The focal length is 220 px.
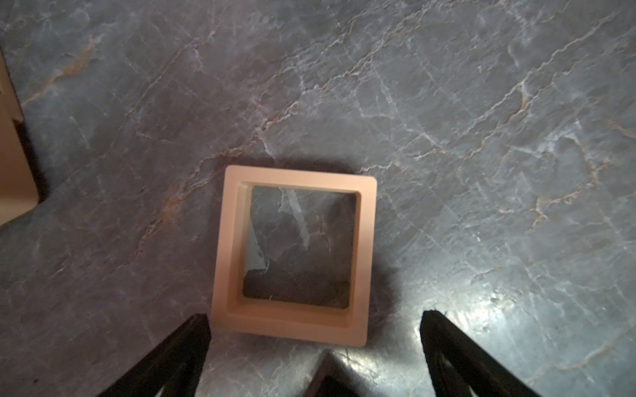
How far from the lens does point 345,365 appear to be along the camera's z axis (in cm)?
11.4

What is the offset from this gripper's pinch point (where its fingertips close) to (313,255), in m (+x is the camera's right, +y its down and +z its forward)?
(-0.001, -0.021, 0.022)

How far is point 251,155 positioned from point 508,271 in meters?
0.144

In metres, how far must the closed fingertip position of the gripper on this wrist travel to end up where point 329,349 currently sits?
0.031

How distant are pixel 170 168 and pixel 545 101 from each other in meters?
0.203

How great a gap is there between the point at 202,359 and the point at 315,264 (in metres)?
0.060

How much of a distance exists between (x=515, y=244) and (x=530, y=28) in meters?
0.106

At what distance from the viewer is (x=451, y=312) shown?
0.112m

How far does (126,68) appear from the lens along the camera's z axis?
0.129 m

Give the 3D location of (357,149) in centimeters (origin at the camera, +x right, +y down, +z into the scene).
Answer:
(2.2, -2.4, 11.9)

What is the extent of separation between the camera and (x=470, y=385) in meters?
0.067

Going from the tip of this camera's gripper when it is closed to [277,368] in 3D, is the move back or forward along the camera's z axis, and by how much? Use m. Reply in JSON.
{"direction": "forward", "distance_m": 0.021}

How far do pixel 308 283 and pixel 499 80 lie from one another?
14.1 centimetres

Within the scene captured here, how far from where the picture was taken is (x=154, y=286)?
122 millimetres

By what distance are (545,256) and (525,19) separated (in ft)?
0.382

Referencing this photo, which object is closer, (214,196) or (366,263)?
(366,263)

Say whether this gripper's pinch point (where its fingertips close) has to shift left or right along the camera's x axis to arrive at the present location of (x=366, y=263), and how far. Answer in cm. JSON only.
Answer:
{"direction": "right", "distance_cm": 2.2}

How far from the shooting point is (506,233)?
0.369 ft

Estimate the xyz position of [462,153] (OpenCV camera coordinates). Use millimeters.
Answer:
(77, -21, 116)

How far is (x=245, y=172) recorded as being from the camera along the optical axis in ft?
0.333

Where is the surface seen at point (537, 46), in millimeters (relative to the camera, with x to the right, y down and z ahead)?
(116, -74, 116)

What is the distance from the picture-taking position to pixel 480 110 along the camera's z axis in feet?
0.382

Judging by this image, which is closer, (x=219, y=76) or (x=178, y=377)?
(x=178, y=377)

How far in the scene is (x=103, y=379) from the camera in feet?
0.395

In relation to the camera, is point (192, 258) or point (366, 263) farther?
point (192, 258)
